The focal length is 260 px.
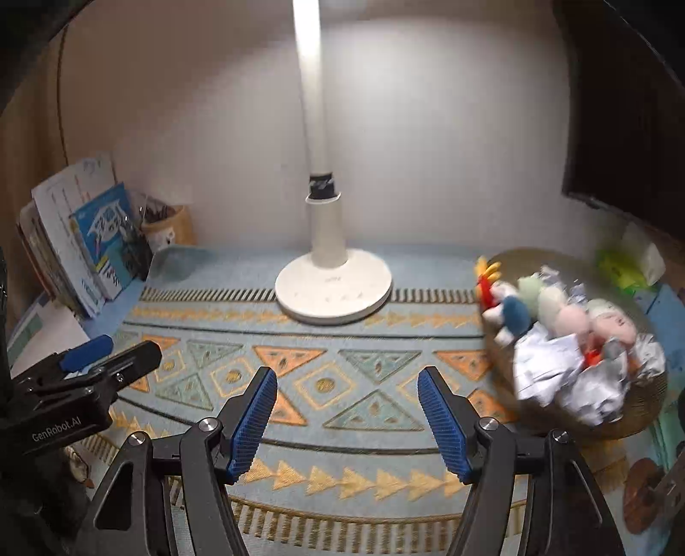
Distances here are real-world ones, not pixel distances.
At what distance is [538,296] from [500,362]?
7.9 centimetres

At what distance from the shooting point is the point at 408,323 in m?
0.31

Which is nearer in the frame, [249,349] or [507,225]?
[249,349]

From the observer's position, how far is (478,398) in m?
0.22

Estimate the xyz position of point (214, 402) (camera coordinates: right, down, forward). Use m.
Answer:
(-0.136, 0.102, 0.235)

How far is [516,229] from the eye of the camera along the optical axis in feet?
1.23

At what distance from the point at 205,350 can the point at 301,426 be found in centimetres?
16.1

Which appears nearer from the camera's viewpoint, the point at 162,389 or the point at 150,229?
the point at 162,389

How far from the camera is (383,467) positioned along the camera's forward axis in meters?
0.18

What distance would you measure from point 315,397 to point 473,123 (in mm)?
412

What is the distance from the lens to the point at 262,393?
93 millimetres

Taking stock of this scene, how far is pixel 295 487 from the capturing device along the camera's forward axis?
0.17m

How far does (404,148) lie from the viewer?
32.8 centimetres

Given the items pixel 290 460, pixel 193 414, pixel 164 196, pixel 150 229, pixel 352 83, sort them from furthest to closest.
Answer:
pixel 164 196 > pixel 150 229 > pixel 352 83 > pixel 193 414 > pixel 290 460

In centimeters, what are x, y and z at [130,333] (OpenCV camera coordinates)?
(-34.6, 4.9, 31.8)

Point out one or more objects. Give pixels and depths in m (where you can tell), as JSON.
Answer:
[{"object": "basket", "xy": [642, 398]}, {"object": "white lamp", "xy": [334, 291], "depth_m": 0.336}]

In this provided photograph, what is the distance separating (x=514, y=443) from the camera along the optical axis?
0.06 meters

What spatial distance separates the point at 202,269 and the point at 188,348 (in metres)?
0.20
